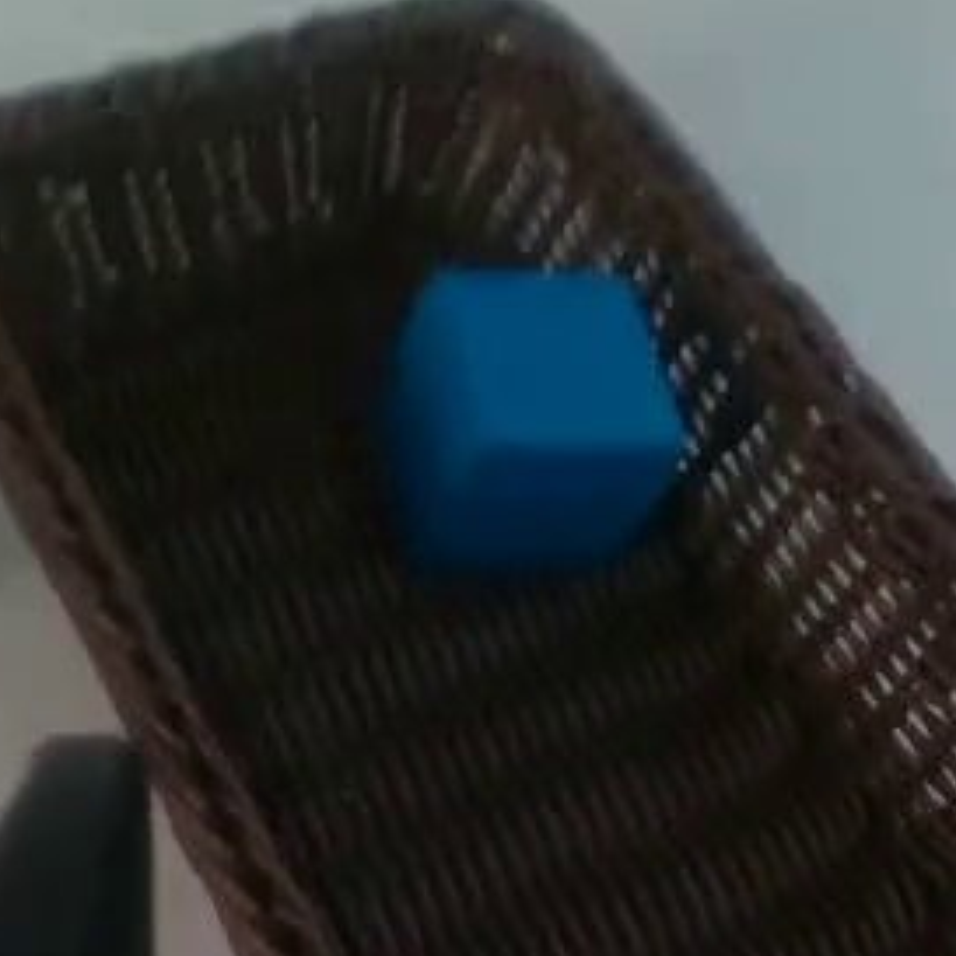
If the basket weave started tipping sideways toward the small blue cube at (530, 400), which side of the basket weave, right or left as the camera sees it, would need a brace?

left

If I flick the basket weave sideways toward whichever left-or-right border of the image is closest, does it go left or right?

right

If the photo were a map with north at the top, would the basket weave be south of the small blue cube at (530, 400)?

yes

